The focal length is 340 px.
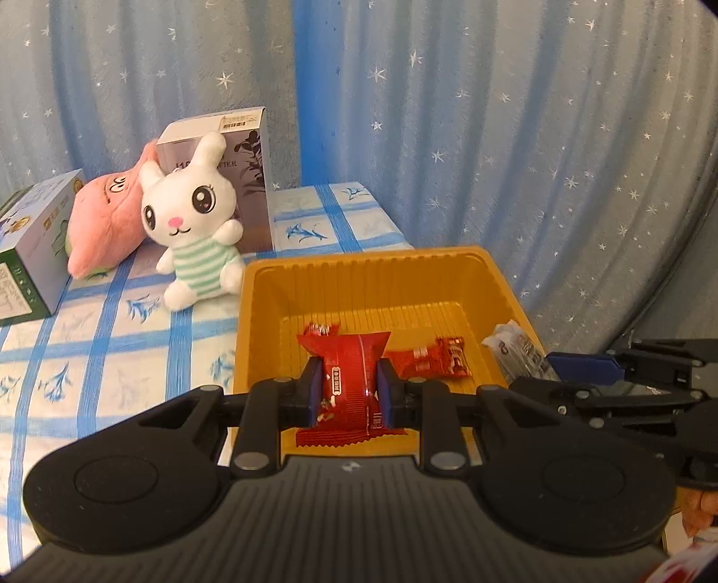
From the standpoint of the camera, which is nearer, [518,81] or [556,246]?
[518,81]

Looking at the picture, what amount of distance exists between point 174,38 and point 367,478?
716 mm

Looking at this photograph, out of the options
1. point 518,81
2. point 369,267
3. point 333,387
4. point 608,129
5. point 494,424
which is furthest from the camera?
point 608,129

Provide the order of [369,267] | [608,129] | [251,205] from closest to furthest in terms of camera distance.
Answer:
[369,267]
[251,205]
[608,129]

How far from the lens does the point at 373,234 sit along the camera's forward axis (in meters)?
0.514

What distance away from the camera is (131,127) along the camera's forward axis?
524mm

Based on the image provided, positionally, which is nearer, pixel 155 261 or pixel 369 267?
pixel 369 267

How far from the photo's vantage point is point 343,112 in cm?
57.5

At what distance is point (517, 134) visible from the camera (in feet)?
1.746

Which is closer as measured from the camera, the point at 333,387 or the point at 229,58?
the point at 333,387

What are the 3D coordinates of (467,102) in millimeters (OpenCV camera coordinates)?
(219, -341, 534)

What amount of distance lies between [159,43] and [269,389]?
2.265 ft

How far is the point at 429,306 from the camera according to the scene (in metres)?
0.397

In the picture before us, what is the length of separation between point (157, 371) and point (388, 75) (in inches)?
22.99

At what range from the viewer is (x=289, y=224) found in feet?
1.737

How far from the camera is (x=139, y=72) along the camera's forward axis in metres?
0.465

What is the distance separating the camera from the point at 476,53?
464 millimetres

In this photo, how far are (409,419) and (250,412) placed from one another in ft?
0.158

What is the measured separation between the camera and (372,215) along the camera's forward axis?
0.560 meters

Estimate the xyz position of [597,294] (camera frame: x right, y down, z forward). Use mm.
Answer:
(820, 36, 892)

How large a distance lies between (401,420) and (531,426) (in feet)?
0.131

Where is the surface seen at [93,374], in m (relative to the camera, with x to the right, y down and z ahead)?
(-0.303, 0.106, 0.299)

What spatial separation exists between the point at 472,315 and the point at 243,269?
0.270 m
